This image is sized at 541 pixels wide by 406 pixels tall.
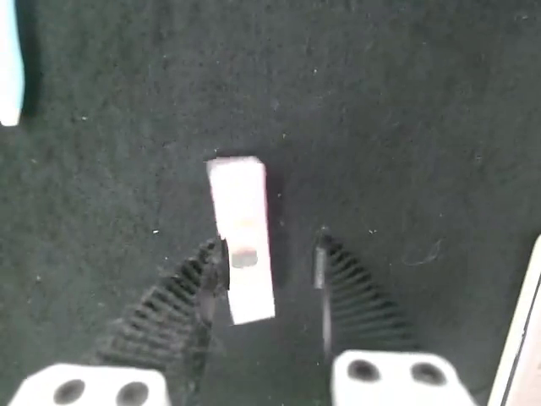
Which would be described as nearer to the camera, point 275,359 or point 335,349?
point 335,349

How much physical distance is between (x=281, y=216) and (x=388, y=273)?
0.182 feet

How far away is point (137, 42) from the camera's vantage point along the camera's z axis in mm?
131

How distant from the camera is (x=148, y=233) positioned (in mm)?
148

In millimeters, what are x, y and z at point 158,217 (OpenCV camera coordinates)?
(-41, 7, 147)

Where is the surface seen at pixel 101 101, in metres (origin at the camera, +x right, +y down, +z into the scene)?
(-0.057, -0.034, 0.134)

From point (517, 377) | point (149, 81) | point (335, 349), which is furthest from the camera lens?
point (517, 377)

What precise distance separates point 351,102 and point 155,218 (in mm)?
87

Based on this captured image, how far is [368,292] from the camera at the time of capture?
10.0 cm

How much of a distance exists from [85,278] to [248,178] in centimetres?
7.7

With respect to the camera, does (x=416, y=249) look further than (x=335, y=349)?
Yes

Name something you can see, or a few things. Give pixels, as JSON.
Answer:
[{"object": "small white block", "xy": [241, 242]}]

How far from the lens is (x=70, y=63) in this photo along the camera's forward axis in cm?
13.0

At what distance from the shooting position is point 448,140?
6.08 inches

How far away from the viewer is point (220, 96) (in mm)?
139

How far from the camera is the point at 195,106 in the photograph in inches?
5.46

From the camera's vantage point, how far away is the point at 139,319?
0.302ft

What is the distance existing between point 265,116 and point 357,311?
0.259 ft
